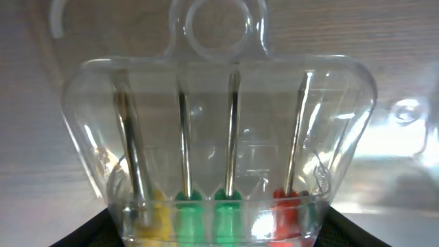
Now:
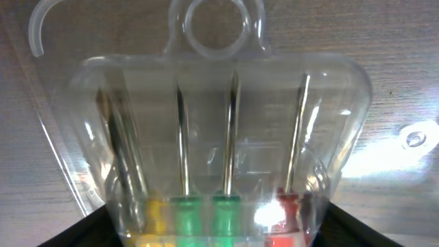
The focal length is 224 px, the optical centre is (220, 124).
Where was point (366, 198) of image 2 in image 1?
[361, 173]
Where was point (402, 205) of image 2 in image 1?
[395, 179]
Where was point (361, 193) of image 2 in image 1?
[357, 167]
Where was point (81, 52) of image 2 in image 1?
[98, 34]
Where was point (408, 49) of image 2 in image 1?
[397, 28]
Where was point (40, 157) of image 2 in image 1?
[57, 136]
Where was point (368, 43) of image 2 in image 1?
[360, 22]
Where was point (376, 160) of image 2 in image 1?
[370, 135]
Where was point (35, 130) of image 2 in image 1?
[53, 110]
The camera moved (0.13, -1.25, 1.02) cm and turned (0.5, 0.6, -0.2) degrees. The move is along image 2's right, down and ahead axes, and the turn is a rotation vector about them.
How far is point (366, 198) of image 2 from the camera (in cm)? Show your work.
Match in image 1: (361, 173)
Lens distortion: small
Without the rotation = (361, 173) rotated by (-0.5, -0.6, 0.2) degrees = (358, 175)
Parallax in y = 175 − 198 = -23 px
Pixels from centre = 175 − 124 = 51 px
Depth = (focal length × move down − pixels from centre × move ahead) / parallax = (224 × (-1.25) − 51 × 1.02) / (-23) = (-280 − 52.02) / (-23) = -332.02 / (-23) = 14.4 cm
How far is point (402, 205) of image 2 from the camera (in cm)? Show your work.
Match in image 1: (395, 179)
Lens distortion: small
Without the rotation = (395, 179) rotated by (-0.5, -0.6, 0.2) degrees = (391, 181)
Parallax in y = 181 − 205 = -24 px
Pixels from centre = 181 − 124 = 57 px
Depth = (focal length × move down − pixels from centre × move ahead) / parallax = (224 × (-1.25) − 57 × 1.02) / (-24) = (-280 − 58.14) / (-24) = -338.14 / (-24) = 14.1 cm
